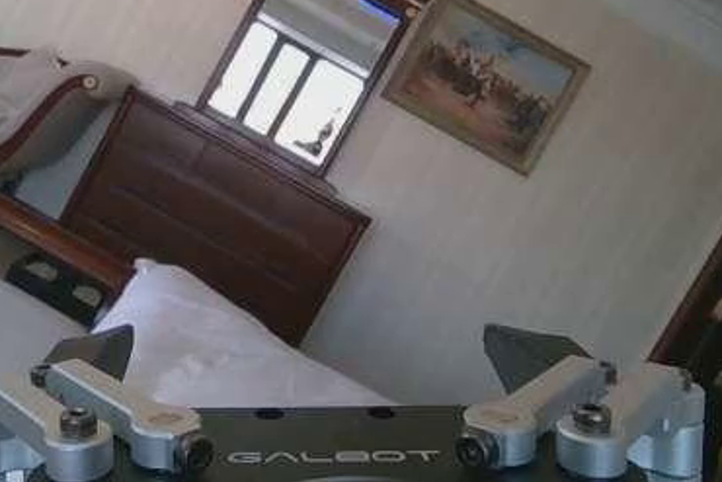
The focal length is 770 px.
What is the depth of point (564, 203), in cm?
368.1
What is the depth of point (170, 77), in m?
3.679
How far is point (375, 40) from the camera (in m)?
3.627
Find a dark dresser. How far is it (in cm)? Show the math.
Pixel: (176, 192)
Edge pixels: (97, 151), (336, 276)
Apparent size = sqrt((336 - 97)^2 + (276 - 151)^2) = 270 px
Real size ≈ 112.9 cm
Depth = focal length * real size / apparent size = 770 * 112.9 / 270 = 322.0 cm
